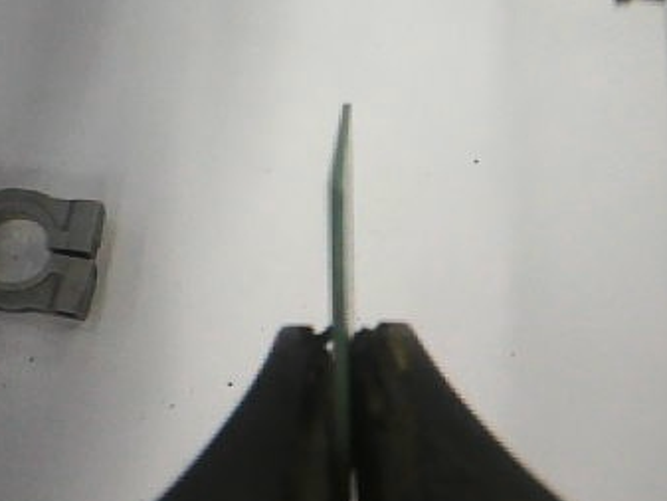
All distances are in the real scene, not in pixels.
Between the point at (x=321, y=242) and the point at (x=369, y=14), the distance is 9.7 cm.
The photo places the point at (x=291, y=105) at a depth of 36.0 cm.
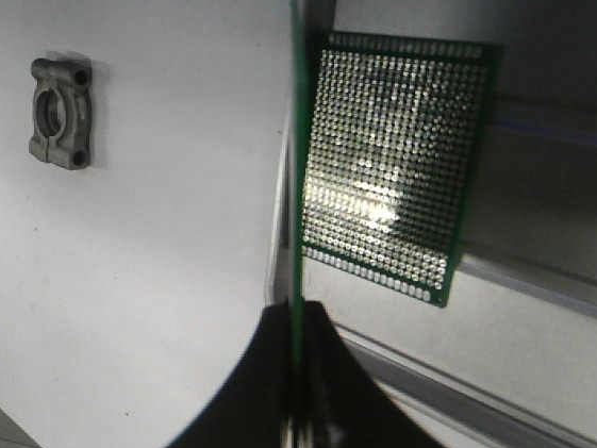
Between the point at (x=344, y=442) and the point at (x=61, y=392), the distance is 31.7 cm.
The photo places the point at (x=61, y=392) at a depth of 33.3 cm.
